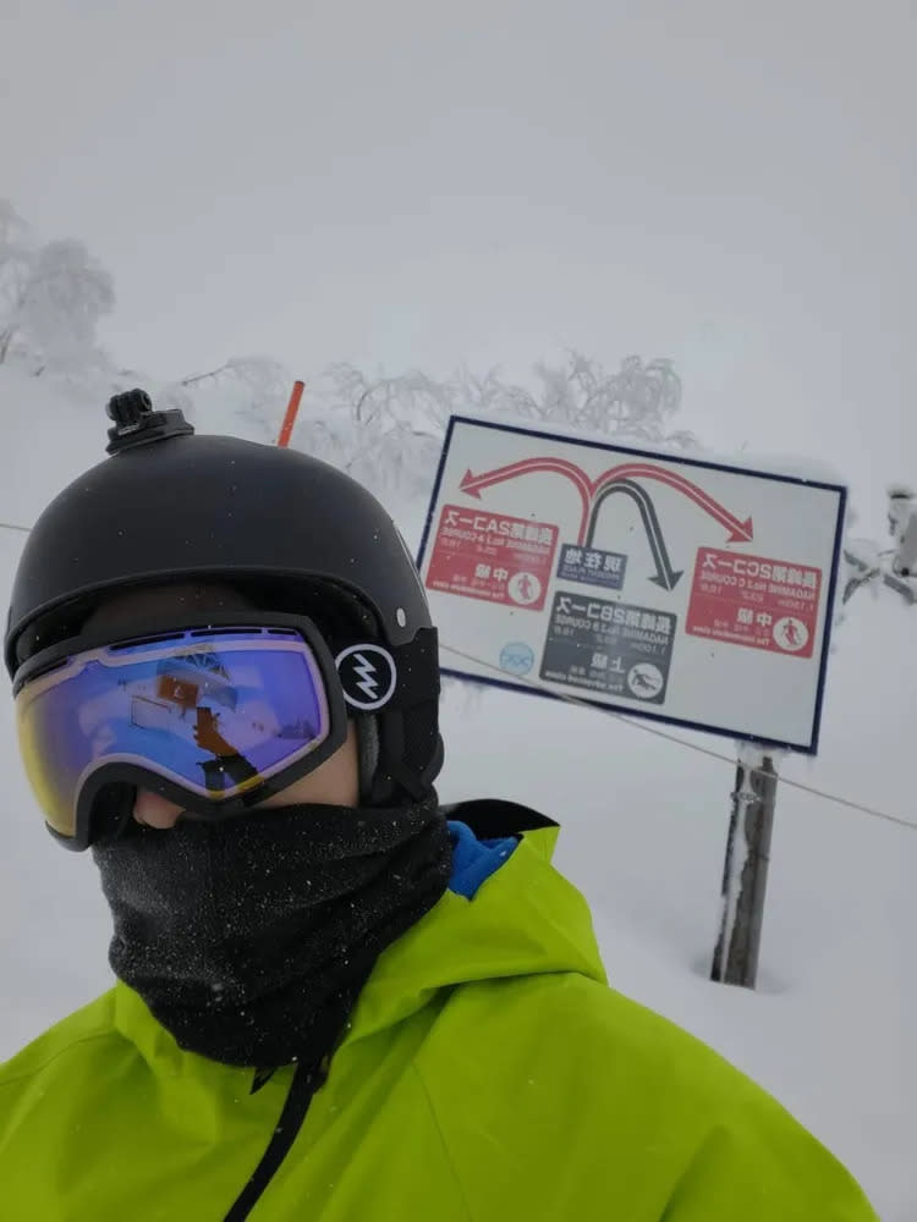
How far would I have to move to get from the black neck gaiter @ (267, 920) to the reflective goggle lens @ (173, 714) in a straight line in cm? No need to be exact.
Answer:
12 centimetres or so.
